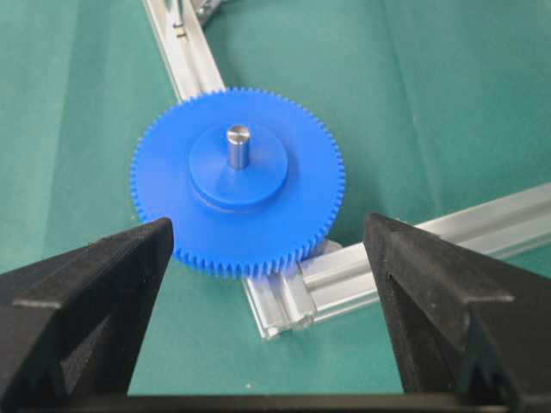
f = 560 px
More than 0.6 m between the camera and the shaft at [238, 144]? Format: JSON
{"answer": false}
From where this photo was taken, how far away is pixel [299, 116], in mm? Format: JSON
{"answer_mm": 329}
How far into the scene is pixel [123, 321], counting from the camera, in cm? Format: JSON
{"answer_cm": 12.8}
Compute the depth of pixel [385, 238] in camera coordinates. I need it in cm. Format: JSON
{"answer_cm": 13.2}
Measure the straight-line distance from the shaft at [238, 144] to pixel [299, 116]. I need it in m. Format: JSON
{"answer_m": 0.064}
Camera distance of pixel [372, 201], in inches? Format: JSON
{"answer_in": 13.8}
